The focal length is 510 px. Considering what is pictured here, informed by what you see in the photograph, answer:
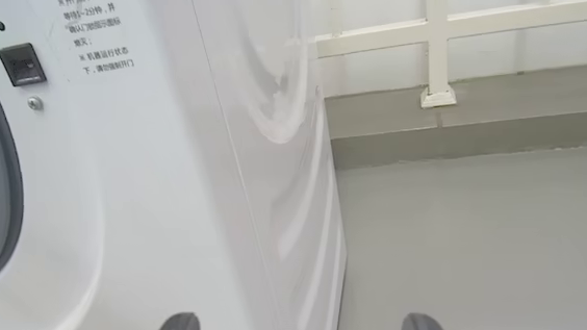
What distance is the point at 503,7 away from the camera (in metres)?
1.15

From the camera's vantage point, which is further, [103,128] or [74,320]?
[74,320]

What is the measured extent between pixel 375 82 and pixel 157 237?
1.03 metres

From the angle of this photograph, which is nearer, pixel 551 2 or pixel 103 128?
pixel 103 128

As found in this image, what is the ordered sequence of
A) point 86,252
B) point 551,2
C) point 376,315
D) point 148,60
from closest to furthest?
1. point 148,60
2. point 86,252
3. point 376,315
4. point 551,2

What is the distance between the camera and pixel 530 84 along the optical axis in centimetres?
115.5

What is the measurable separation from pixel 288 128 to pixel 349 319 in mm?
340

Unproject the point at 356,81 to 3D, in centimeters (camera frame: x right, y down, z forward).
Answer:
(14.7, -18.8, 128.9)

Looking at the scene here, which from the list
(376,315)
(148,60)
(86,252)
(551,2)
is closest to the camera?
(148,60)

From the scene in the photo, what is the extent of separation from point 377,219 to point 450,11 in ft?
1.63

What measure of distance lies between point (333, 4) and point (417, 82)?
0.842 feet

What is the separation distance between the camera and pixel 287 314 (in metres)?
0.42

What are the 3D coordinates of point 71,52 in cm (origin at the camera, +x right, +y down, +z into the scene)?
(-11.0, -5.4, 26.9)

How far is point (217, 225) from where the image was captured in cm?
30.4

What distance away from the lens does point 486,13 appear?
44.47 inches

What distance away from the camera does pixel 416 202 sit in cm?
95.9

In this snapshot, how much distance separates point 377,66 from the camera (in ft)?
4.15

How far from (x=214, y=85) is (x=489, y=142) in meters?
0.86

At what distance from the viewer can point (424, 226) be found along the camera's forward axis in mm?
883

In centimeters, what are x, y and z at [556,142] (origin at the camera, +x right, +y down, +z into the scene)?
(50.5, -4.1, 102.4)

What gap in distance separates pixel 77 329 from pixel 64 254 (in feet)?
0.20

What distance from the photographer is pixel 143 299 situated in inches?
13.38
